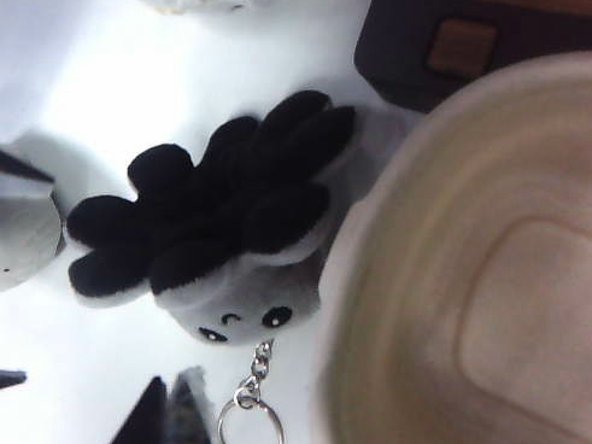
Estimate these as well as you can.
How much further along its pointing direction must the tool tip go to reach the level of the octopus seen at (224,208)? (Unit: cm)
Approx. 6.2 centimeters.
